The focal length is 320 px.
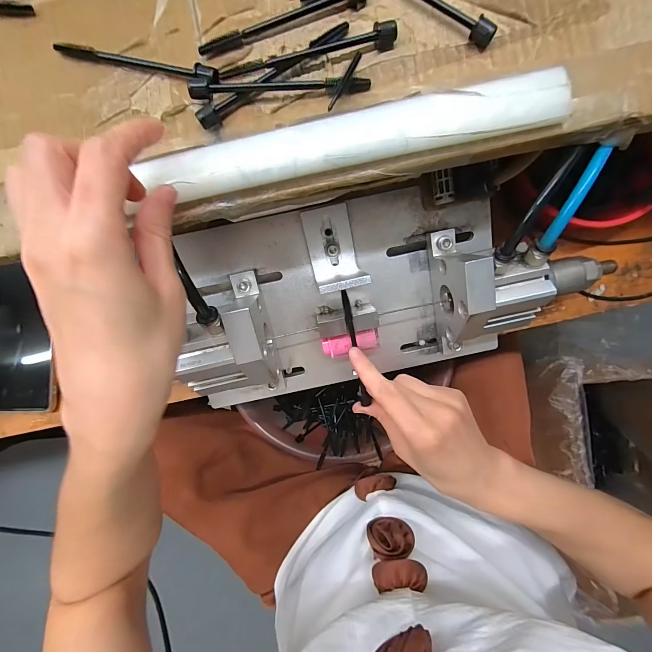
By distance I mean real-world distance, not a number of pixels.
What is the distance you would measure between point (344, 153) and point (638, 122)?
0.167 meters

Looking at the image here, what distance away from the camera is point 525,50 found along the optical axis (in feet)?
0.592

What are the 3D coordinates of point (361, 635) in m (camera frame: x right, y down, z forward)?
(0.025, 0.220, 0.230)

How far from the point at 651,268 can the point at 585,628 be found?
62.4cm

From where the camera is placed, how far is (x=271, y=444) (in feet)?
1.557

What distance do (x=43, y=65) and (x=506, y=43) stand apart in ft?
0.888

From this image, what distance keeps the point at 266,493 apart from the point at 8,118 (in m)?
0.413

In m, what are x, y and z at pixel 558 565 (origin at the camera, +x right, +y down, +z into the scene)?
(0.245, 0.252, 0.341)

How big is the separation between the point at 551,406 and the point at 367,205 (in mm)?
562

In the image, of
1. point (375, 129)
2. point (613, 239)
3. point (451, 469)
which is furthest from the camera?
point (613, 239)

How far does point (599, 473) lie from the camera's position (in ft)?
2.790

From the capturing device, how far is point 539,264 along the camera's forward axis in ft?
0.758

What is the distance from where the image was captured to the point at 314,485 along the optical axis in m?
0.435

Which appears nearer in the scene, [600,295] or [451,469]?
[451,469]

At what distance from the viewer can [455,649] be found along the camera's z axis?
202 millimetres

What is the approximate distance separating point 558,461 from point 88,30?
0.811 meters

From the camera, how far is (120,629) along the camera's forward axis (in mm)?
234

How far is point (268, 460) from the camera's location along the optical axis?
450 mm

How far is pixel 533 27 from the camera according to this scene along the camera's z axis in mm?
181

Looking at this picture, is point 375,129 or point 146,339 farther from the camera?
point 375,129

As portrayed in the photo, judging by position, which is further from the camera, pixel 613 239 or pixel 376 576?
pixel 613 239

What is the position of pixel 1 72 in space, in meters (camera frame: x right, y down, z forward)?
(-0.196, -0.153, 0.196)

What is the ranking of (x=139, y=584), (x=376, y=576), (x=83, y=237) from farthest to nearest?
(x=376, y=576) > (x=139, y=584) > (x=83, y=237)
